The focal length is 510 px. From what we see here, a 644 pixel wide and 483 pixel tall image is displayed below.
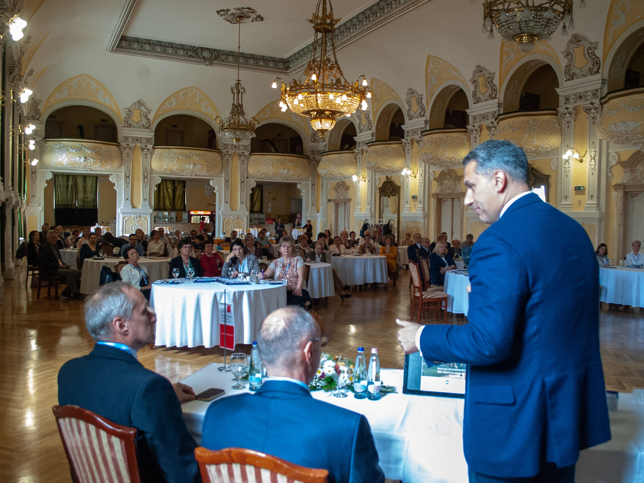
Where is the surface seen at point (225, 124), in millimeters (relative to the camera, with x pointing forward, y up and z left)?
(16047, 3687, 3027)

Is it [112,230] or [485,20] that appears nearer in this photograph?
[485,20]

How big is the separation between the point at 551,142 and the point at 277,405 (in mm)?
13218

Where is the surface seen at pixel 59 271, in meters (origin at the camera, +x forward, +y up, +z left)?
(9.76, -0.57, 4.95)

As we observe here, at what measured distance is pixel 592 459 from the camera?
6.02ft

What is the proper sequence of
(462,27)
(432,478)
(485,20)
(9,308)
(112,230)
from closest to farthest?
(432,478), (485,20), (9,308), (462,27), (112,230)

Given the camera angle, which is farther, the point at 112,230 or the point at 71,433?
the point at 112,230

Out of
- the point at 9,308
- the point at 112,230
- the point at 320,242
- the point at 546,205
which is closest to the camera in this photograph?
the point at 546,205

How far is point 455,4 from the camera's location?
12243 mm

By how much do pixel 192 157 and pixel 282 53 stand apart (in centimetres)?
549

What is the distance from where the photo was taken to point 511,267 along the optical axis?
1383 mm

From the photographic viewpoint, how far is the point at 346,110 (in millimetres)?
8889

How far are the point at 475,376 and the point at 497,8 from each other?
6.94 metres

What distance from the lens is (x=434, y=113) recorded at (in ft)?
54.4

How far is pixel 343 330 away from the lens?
7.10 m

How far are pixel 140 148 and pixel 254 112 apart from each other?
4.81 meters

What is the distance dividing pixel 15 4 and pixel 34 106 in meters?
10.8

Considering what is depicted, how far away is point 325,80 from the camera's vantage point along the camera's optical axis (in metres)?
8.96

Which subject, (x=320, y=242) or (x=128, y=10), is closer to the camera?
(x=320, y=242)

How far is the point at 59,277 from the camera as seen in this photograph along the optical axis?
9.78 metres

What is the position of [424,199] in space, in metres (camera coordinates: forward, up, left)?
(17.21, 1.42, -3.49)

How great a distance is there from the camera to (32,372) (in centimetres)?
508

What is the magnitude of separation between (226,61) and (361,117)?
5463 mm
